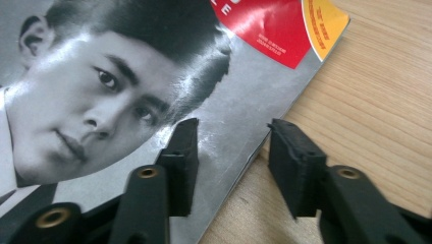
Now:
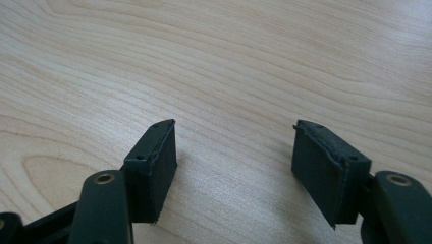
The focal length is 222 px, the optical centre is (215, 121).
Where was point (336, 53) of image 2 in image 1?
[419, 96]
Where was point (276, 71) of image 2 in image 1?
[350, 110]
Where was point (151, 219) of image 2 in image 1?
on the gripper
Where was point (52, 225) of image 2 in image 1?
on the gripper
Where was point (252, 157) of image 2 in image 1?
hidden
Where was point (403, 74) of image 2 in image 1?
out of view
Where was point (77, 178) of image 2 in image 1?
hidden
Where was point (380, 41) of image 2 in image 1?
out of view
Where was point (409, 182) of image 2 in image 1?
on the gripper
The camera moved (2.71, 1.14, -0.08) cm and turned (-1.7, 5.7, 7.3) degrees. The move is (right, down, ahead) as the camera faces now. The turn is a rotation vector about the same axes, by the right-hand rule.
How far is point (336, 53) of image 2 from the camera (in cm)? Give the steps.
In image 1: (419, 96)
Lens distortion: small
Corrected for the turn = (419, 96) rotated by (1.7, -5.7, -7.3) degrees = (378, 69)
Disparity in x = 378 - 336 = 42 px
Pixels from centre = 378 - 215 = 163 px
Depth = (focal length * move right - pixels from centre * move ahead) / disparity = (222 * 2.71 - 163 * (-0.08)) / 42 = (601.62 - (-13.04)) / 42 = 614.66 / 42 = 14.6 cm
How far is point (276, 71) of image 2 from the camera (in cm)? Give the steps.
In image 1: (350, 110)
Lens distortion: small
Corrected for the turn = (350, 110) rotated by (1.7, -5.7, -7.3) degrees = (319, 89)
Disparity in x = 319 - 276 = 43 px
Pixels from centre = 319 - 215 = 104 px
Depth = (focal length * move right - pixels from centre * move ahead) / disparity = (222 * 2.71 - 104 * (-0.08)) / 43 = (601.62 - (-8.32)) / 43 = 609.94 / 43 = 14.2 cm
